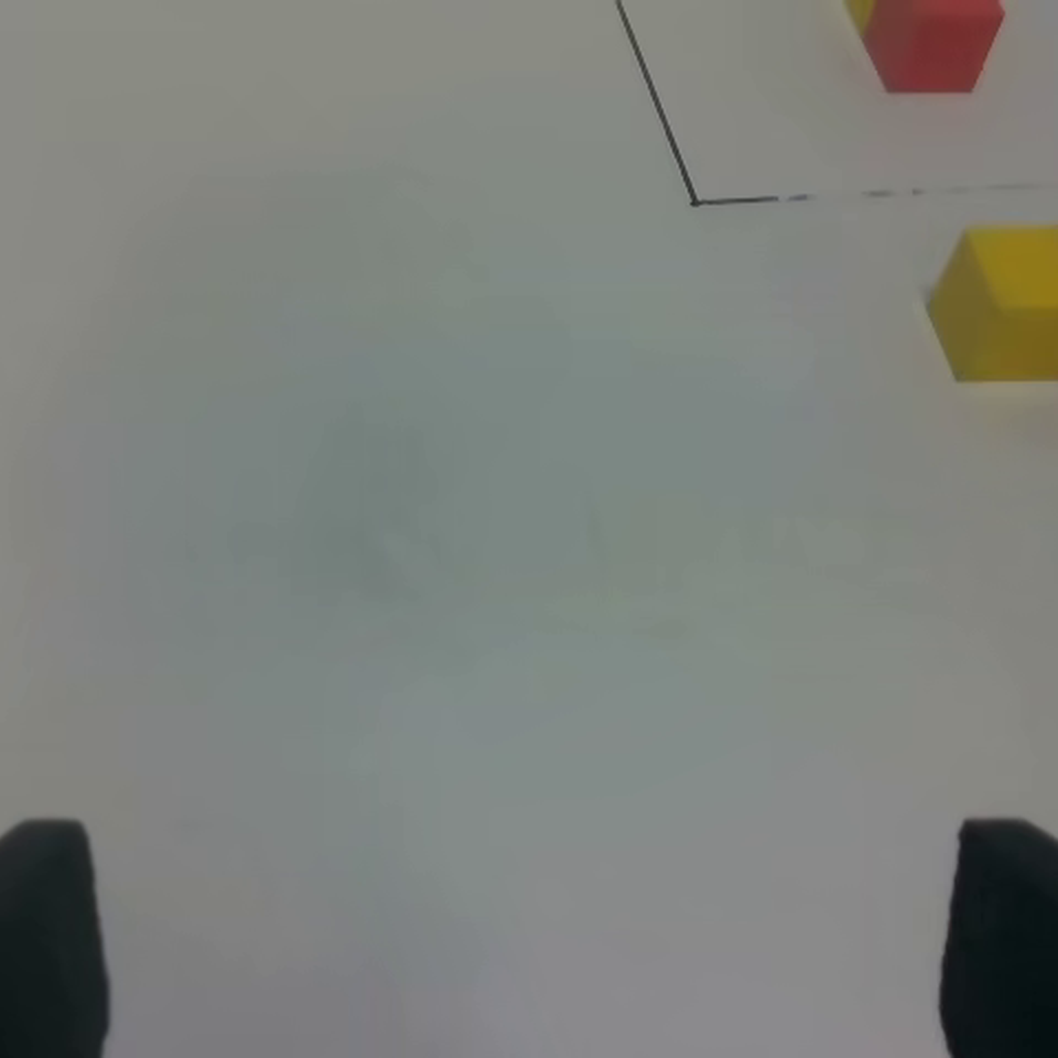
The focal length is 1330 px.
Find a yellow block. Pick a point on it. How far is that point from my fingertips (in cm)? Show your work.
Where the fingertips would meet: pixel (538, 863), depth ≈ 12.4 cm
Yellow block: pixel (1015, 303), depth ≈ 45.9 cm
Forward = object depth - fingertip depth = 45.9 - 12.4 = 33.5 cm
Right of the fingertips ≈ 17.2 cm
Down from the fingertips ≈ -11.0 cm
Straight-line distance = sqrt(forward^2 + right^2 + down^2) = sqrt(33.5^2 + 17.2^2 + (-11.0)^2) = 39.2 cm
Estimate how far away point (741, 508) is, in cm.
44.4
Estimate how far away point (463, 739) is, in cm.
38.3
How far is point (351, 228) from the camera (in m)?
0.515
